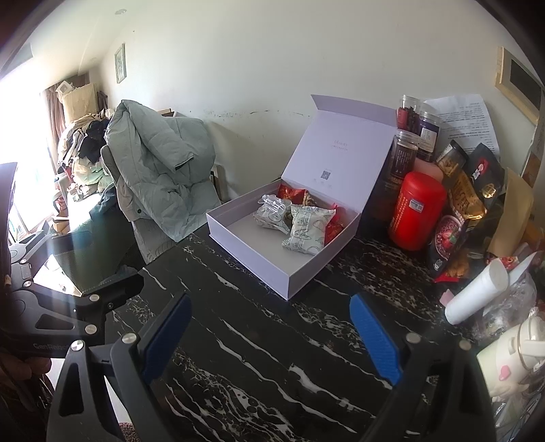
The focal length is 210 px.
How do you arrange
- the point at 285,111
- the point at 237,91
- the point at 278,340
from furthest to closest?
1. the point at 237,91
2. the point at 285,111
3. the point at 278,340

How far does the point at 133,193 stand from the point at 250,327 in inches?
28.96

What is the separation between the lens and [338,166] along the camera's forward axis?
0.434m

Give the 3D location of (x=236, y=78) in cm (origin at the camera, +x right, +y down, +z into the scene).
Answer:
(-13.4, -62.3, 64.8)

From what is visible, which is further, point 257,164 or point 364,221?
point 257,164

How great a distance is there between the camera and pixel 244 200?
0.461m

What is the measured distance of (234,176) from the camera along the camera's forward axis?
3.178 ft

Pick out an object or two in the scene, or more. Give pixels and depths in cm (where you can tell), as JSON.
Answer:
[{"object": "white paper cup", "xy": [477, 296]}, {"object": "grey-green jacket", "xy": [164, 177], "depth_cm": 76.8}, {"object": "pale lilac gift box", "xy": [259, 258], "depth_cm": 32.0}, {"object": "red canister", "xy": [416, 211], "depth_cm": 33.4}]

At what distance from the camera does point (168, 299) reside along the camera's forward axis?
31.6 cm

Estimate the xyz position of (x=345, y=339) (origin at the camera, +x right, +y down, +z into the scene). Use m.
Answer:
(0.108, 0.150, 0.262)

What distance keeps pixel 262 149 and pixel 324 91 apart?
34.7 centimetres

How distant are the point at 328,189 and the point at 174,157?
2.053 ft

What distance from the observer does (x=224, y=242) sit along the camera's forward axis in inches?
15.53

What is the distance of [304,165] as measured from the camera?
1.587 feet

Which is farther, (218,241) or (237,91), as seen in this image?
(237,91)

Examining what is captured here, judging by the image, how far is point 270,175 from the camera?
834 millimetres

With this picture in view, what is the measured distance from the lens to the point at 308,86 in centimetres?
53.0

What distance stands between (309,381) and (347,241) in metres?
0.280
